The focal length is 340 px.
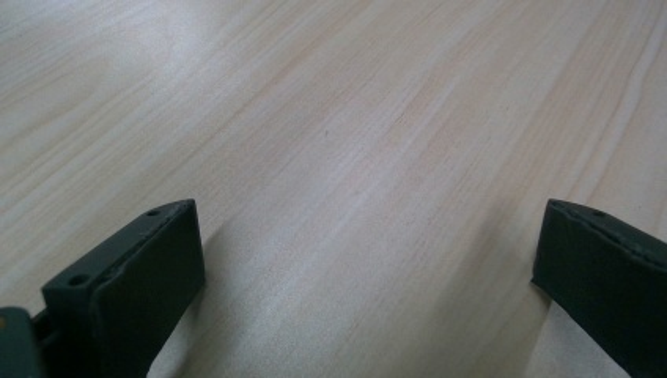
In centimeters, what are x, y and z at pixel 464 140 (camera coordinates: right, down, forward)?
(4.6, -1.7, 11.8)

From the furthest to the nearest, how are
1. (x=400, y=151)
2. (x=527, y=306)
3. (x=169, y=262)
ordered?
(x=400, y=151), (x=527, y=306), (x=169, y=262)

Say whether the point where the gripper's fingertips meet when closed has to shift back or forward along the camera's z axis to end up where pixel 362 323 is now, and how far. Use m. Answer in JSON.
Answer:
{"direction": "back", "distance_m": 0.021}

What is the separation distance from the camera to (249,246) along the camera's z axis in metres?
0.103

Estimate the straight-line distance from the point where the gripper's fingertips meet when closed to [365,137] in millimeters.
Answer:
26

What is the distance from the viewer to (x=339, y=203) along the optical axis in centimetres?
10.9

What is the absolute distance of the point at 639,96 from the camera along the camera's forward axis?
4.94 inches

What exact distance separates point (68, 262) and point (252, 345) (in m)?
0.061

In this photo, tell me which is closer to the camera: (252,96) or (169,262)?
(169,262)

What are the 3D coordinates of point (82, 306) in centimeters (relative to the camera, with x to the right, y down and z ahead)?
(-3.8, 1.8, 5.2)

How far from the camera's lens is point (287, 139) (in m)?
0.120

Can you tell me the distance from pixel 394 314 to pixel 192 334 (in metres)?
0.055

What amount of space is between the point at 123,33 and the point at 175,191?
0.271 feet

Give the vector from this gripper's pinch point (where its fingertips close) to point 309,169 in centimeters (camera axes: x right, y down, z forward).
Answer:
(-1.8, -1.4, 0.1)

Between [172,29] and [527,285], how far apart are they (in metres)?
0.164

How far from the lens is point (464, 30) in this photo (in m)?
0.143

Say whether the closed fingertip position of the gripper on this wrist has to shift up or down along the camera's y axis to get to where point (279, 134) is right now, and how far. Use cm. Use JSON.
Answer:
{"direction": "up", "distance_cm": 2.7}

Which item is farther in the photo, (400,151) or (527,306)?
(400,151)

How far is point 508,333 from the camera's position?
91 mm

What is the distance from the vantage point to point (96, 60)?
13.7 centimetres

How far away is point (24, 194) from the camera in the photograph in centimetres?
11.1

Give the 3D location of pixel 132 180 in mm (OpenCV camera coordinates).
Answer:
(-67, -3, 113)

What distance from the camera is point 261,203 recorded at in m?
0.109

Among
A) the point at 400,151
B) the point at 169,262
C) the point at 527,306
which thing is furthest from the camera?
the point at 400,151

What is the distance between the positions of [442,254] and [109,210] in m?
0.105

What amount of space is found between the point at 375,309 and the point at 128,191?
0.087 m
